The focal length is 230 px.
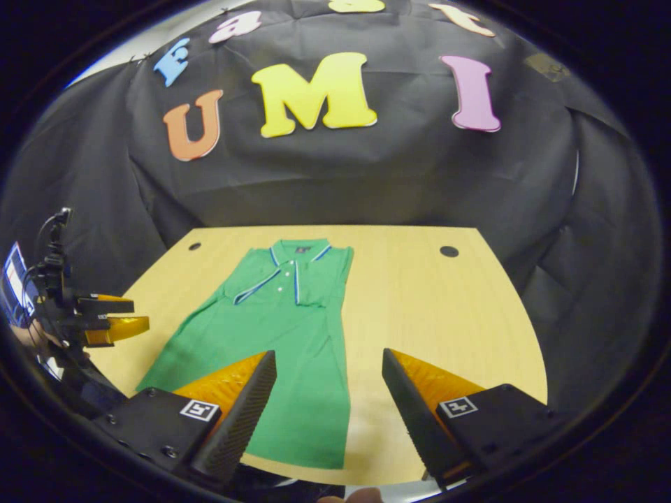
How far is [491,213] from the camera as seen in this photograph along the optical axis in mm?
608

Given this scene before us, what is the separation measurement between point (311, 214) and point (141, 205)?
815 millimetres

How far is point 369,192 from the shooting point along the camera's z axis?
0.663 meters

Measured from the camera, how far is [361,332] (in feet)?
1.224

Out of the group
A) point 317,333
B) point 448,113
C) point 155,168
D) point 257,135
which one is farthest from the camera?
point 155,168

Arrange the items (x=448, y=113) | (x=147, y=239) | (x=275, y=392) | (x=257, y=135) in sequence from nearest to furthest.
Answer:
(x=275, y=392) < (x=448, y=113) < (x=257, y=135) < (x=147, y=239)

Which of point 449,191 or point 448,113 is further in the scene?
point 449,191

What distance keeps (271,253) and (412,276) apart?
1.294ft

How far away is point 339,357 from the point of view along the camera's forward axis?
1.077 ft

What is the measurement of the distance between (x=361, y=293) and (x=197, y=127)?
81.0 centimetres

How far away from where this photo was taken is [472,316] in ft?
1.186

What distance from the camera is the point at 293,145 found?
23.39 inches

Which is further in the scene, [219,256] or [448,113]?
[219,256]

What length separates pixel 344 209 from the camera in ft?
2.345

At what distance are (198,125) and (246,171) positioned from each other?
291 millimetres

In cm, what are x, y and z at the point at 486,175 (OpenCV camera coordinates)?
(46.7, -26.8, 53.4)

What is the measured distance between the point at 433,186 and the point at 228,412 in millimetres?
712

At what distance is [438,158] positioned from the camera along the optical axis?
0.544 m

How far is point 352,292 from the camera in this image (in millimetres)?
471

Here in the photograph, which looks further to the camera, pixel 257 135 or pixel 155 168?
pixel 155 168

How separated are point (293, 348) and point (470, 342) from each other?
1.033 ft

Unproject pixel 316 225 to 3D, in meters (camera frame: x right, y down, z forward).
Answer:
(-0.064, -0.103, 0.773)

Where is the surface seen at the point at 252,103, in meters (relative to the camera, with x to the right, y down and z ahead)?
(-0.247, -0.525, 0.510)
